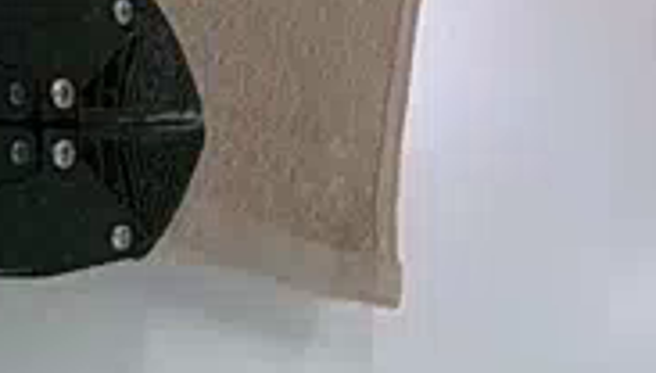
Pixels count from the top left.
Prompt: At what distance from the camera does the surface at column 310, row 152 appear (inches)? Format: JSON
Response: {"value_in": 9.9}

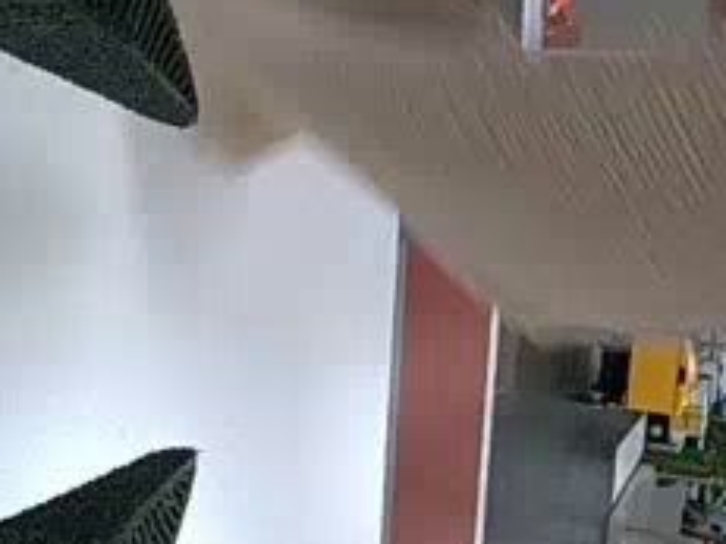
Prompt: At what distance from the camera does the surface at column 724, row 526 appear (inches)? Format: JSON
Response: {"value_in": 315.9}

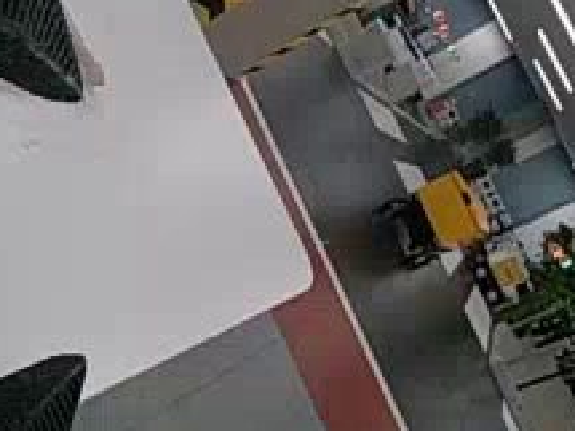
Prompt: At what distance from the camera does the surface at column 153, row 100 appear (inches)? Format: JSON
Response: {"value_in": 18.7}

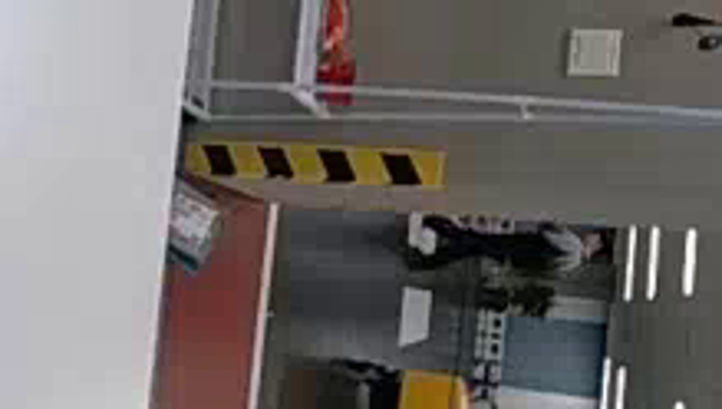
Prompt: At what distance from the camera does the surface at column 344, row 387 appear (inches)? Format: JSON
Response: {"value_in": 185.0}

